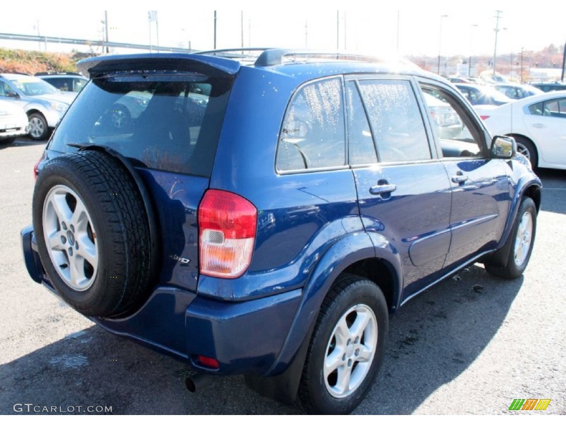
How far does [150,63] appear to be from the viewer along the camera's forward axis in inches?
107

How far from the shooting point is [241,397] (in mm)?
2996

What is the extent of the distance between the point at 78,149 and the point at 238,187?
1186 millimetres

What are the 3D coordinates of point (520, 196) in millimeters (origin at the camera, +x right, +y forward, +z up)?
(2021, 4578, 139)

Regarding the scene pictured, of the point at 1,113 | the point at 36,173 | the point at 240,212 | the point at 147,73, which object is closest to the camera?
the point at 240,212

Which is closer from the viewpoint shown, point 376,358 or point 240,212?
point 240,212

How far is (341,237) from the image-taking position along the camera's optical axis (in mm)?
2660

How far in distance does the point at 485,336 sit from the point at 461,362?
0.48 metres

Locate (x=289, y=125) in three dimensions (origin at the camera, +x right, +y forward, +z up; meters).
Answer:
(0.03, 2.58, 0.42)

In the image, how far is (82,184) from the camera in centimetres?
238

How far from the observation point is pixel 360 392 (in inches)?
116

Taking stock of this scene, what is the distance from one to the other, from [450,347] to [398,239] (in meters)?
1.05

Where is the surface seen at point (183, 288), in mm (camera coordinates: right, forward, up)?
(-445, 2420, -339)

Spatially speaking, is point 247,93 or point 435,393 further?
point 435,393

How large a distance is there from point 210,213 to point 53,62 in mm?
44936

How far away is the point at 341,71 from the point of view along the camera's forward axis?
115 inches

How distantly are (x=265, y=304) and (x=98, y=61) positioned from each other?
171 cm

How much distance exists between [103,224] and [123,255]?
0.53ft

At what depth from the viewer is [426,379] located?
128 inches

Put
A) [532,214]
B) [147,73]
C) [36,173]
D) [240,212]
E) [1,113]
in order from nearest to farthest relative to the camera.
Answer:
[240,212], [147,73], [36,173], [532,214], [1,113]

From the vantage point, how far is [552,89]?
21562 mm

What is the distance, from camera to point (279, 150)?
8.18 ft

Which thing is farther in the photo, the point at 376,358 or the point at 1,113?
the point at 1,113
